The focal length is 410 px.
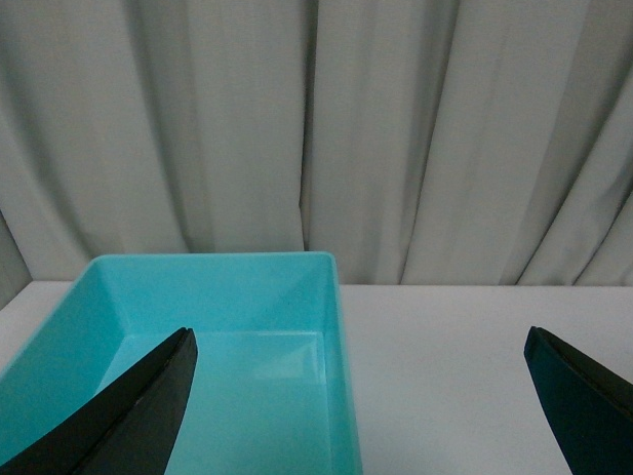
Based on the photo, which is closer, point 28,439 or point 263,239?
point 28,439

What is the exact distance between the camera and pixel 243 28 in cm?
35.6

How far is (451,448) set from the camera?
34.4cm

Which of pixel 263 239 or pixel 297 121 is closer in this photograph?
pixel 297 121

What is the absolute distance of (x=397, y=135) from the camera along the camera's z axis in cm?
42.4

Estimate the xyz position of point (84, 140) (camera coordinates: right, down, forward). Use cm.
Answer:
(-24.4, -10.3, 43.1)

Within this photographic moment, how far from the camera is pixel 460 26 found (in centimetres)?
36.2

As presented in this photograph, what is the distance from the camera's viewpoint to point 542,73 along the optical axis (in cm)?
38.0

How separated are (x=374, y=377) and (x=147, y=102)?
0.35 m

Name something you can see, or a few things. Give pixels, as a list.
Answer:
- teal bin [334, 332]

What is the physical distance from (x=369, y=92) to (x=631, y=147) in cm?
27.7

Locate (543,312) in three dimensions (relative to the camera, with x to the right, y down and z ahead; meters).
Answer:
(0.277, 0.092, 0.494)

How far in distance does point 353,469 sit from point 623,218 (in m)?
0.45

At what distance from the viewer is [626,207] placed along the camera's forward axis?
0.47 metres

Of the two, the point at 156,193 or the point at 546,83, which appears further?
the point at 156,193

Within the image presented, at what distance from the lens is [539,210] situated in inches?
18.88

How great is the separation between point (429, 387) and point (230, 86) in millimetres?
346

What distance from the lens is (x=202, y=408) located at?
1.218ft
